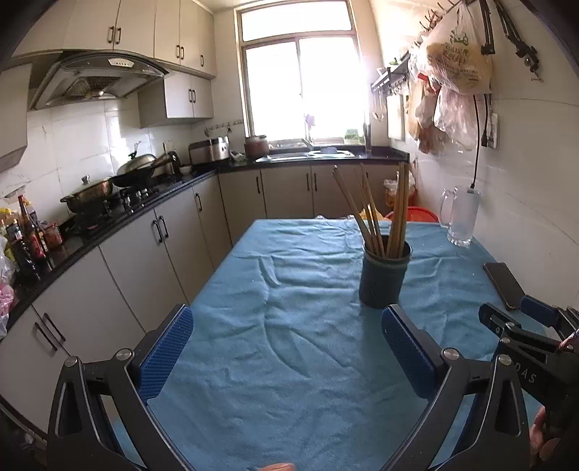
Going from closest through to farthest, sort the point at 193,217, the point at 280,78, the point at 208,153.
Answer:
the point at 193,217 → the point at 208,153 → the point at 280,78

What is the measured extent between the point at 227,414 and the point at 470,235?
2.239 feet

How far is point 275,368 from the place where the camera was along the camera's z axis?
266mm

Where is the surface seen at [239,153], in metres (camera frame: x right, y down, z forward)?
(-0.468, -0.847, 1.994)

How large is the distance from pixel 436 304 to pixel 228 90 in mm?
2315

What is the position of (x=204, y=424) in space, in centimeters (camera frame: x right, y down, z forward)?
(-10.0, 21.8, 18.5)

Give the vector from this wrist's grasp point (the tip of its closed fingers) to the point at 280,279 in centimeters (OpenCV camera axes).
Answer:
(-1.4, 4.1, 31.4)

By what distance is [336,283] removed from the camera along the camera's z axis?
16.38 inches

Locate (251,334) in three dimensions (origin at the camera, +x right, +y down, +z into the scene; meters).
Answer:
(-0.056, 0.144, 0.321)

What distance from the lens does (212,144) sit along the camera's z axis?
152.5 cm

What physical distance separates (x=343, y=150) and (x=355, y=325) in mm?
1772

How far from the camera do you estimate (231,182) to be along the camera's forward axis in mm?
1659

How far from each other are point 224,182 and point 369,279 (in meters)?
1.562

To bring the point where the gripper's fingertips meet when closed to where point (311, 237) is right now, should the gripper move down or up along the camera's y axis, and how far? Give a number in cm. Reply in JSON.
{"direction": "up", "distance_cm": 4.6}

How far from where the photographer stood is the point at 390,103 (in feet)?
4.648

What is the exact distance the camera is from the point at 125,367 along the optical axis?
0.055 m

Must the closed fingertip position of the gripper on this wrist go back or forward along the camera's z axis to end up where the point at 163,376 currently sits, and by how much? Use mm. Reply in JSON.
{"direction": "back", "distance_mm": 59}

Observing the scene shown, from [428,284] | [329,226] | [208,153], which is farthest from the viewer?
[208,153]

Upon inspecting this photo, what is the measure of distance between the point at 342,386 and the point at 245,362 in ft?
0.445

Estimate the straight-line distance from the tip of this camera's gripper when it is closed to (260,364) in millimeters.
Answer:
198

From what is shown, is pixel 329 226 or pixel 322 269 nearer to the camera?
pixel 322 269

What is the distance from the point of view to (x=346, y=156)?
1.486m

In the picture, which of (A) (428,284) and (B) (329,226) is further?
(B) (329,226)

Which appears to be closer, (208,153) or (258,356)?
(258,356)

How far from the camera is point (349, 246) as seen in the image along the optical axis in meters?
0.534

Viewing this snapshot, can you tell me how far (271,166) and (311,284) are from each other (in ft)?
4.281

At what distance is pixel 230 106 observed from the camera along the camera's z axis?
184.8cm
